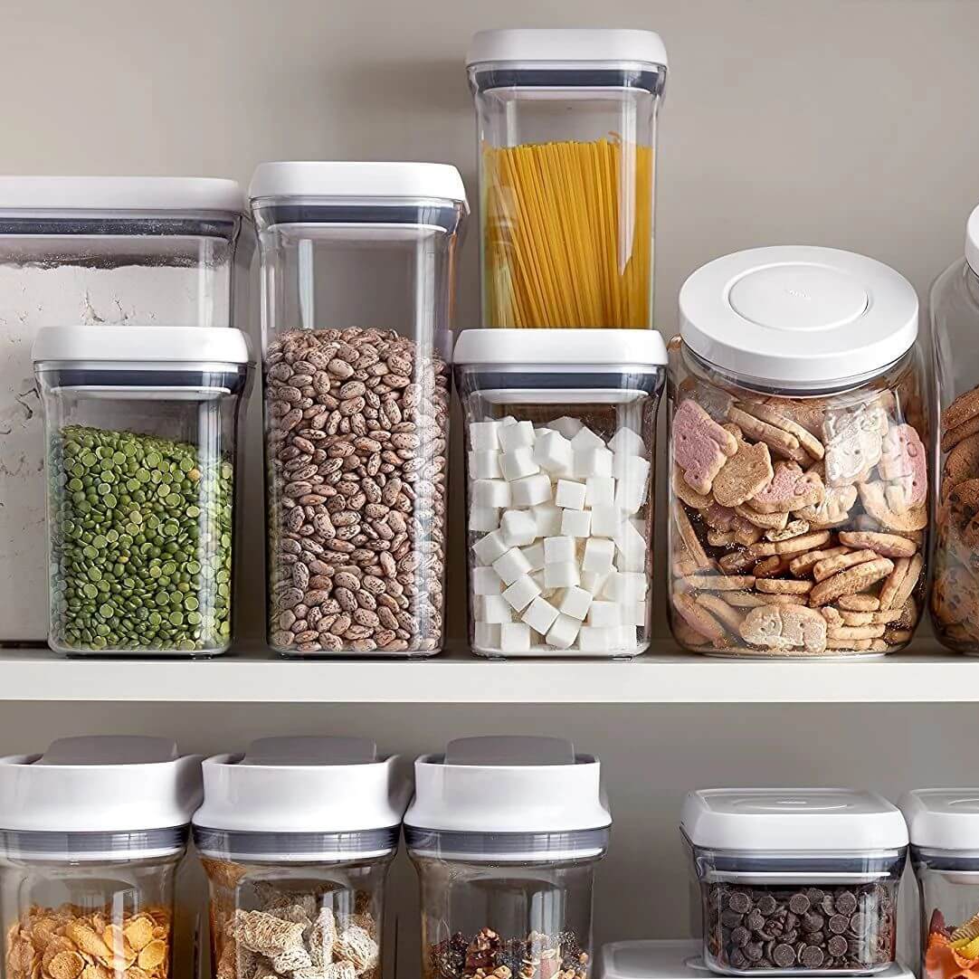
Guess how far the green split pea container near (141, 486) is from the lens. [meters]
1.144 m.
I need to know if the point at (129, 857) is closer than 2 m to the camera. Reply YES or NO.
YES
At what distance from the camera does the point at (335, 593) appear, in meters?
Somewhere near 1.147 m.
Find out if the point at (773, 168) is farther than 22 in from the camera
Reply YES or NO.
YES
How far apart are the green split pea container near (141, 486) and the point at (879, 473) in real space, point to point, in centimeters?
Just about 36.1 cm.
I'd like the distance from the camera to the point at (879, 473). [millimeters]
I'd say 1152 mm.
